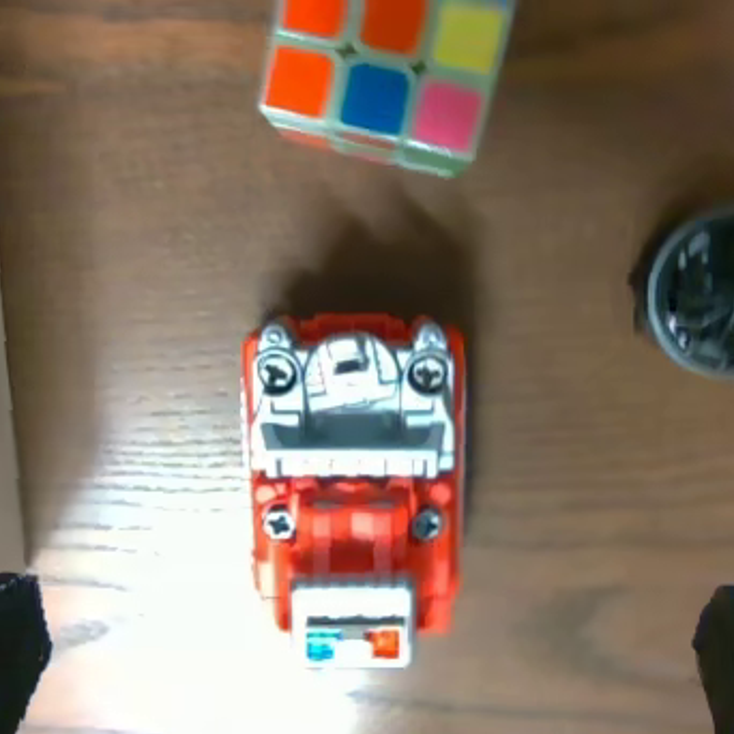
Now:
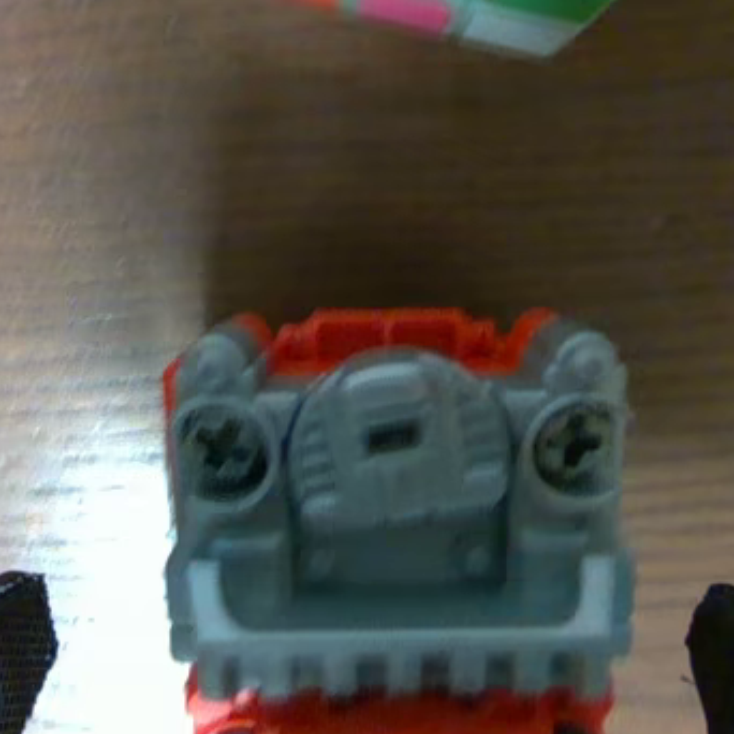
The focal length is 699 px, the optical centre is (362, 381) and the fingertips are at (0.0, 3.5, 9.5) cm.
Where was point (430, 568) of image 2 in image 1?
[365, 426]
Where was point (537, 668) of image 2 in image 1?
[407, 466]
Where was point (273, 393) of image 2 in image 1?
[298, 350]
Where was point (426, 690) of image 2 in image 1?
[361, 476]
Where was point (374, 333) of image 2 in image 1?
[345, 324]
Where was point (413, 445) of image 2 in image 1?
[357, 371]
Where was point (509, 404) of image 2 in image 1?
[399, 355]
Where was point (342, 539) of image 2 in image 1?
[326, 413]
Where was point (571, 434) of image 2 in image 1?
[427, 369]
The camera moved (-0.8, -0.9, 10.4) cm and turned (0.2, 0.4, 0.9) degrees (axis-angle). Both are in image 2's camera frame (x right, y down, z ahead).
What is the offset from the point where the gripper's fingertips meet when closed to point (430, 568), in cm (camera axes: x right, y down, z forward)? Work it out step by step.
Same point in image 1: (365, 426)
Lens distortion: small
Without the rotation = (365, 426) rotated by (-0.2, -0.4, -0.9) degrees = (361, 428)
Parallax in y = 428 - 568 = -140 px
Pixels from centre = 428 - 381 = 47 px
Depth = (focal length * move down - pixels from centre * move ahead) / parallax = (699 * (-0.9) - 47 * 10.4) / (-140) = (-629.1 - 488.8) / (-140) = -1117.9 / (-140) = 8.0 cm
Right of the camera = (x - centre x) * depth / focal length = (430 - 362) * 8.0 / 699 = 0.8 cm
Down from the camera = (y - centre y) * depth / focal length = (568 - 381) * 8.0 / 699 = 2.1 cm
Offset = (right, down, depth) - fingertips = (0.8, 2.1, 8.0) - (0.0, 3.5, 9.5) = (0.8, -1.4, -1.5) cm
Between the fingers? no
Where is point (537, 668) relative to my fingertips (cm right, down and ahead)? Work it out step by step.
Same point in image 1: (407, 466)
Lens distortion: small
Without the rotation = (407, 466) rotated by (-0.2, -0.4, -0.9) degrees = (403, 468)
Parallax in y = 468 - 668 = -200 px
Pixels from centre = 468 - 381 = 87 px
Depth = (focal length * move down - pixels from centre * move ahead) / parallax = (699 * (-0.9) - 87 * 10.4) / (-200) = (-629.1 - 904.8) / (-200) = -1533.9 / (-200) = 7.7 cm
Right of the camera = (x - centre x) * depth / focal length = (537 - 362) * 7.7 / 699 = 1.9 cm
Down from the camera = (y - centre y) * depth / focal length = (668 - 381) * 7.7 / 699 = 3.2 cm
Offset = (right, down, depth) - fingertips = (1.9, 3.2, 7.7) - (0.0, 3.5, 9.5) = (1.9, -0.3, -1.8) cm
Between the fingers? maybe
